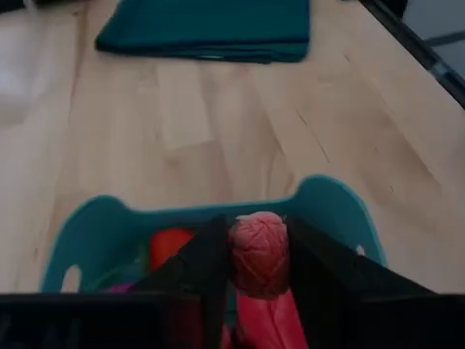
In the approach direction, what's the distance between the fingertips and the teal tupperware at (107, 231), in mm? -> 63
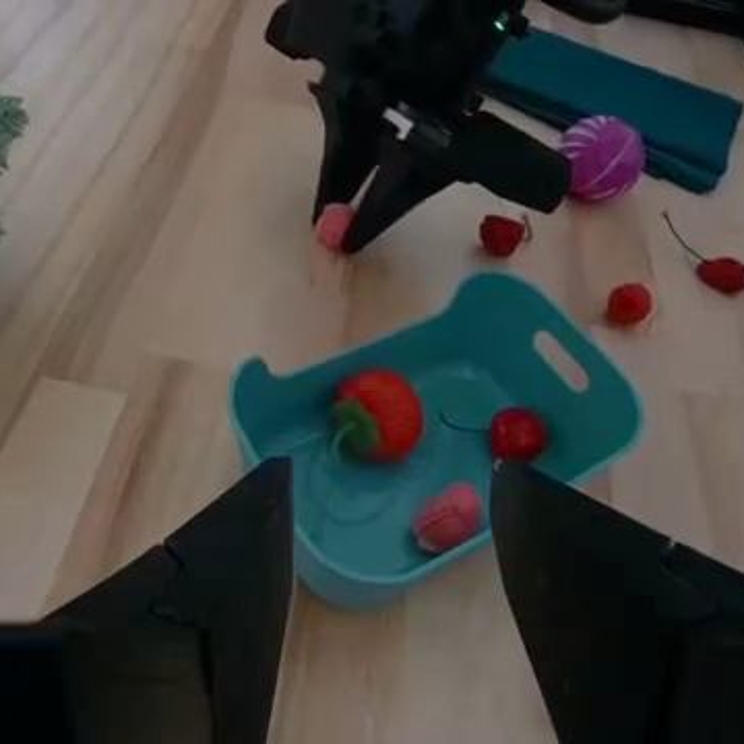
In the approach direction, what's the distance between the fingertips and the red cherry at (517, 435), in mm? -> 177
